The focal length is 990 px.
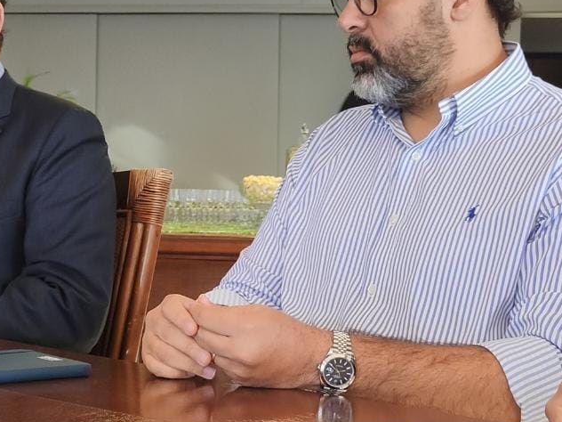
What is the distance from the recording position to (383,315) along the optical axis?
1.45m

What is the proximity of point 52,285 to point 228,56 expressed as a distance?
618cm

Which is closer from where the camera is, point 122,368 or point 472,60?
point 122,368

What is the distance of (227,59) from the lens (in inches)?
304

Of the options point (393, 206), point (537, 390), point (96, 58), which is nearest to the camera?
point (537, 390)

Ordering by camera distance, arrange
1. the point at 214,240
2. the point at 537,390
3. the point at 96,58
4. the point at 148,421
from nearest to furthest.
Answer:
1. the point at 148,421
2. the point at 537,390
3. the point at 214,240
4. the point at 96,58

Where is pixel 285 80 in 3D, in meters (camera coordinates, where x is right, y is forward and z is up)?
(0.03, 7.62, 1.00)

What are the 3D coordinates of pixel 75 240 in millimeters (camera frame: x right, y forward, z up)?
(-356, 1721, -51)

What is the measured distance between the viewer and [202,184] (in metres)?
7.73

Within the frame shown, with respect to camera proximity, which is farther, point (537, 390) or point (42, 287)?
point (42, 287)

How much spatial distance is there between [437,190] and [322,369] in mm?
454

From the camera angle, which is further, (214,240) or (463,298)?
(214,240)

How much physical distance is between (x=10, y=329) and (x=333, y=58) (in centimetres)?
617

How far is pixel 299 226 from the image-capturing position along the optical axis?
1.66 metres

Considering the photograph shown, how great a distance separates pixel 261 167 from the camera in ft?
25.2

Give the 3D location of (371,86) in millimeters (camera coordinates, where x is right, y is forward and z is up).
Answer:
(151, 1656, 207)

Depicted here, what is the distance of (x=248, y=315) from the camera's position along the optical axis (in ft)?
3.52

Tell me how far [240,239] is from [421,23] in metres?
1.79

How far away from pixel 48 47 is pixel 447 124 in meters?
6.84

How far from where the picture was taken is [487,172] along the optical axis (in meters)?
1.46

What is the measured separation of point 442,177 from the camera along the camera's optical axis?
1.50m

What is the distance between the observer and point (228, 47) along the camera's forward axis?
7.72 meters

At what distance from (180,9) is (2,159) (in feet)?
20.0
